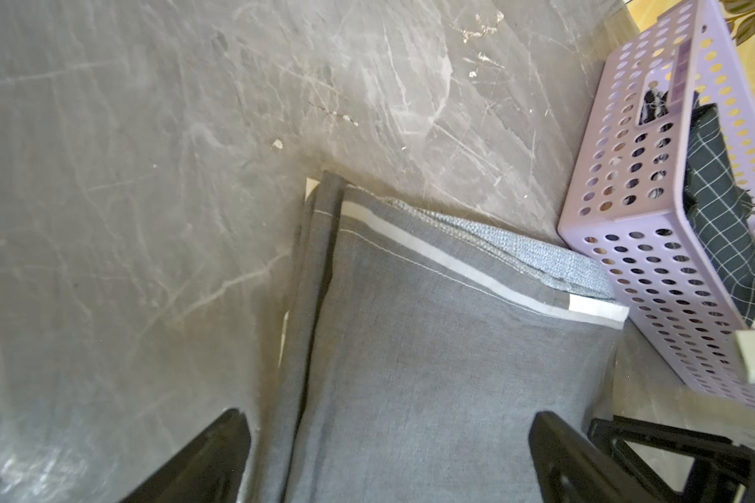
Prompt: what's the side-to-side gap from the fingers to the lilac perforated basket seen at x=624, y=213
Roughly is fine.
Response: Looks like 165 millimeters to the right.

Prompt: side-to-side offset of the grey cloth seen at x=434, y=345 from fingertips
Roughly is fine.
Response: Around 27 millimeters to the right.

Prompt: Which side would I find the grey checked pillowcase seen at x=718, y=204 on relative to my fingers, left or right?
Response: Confirmed: right.

Prompt: Advance the TCP 40 millimeters along its approach direction: would it remain short of the grey cloth seen at x=434, y=345? Answer yes or no.
Response: yes

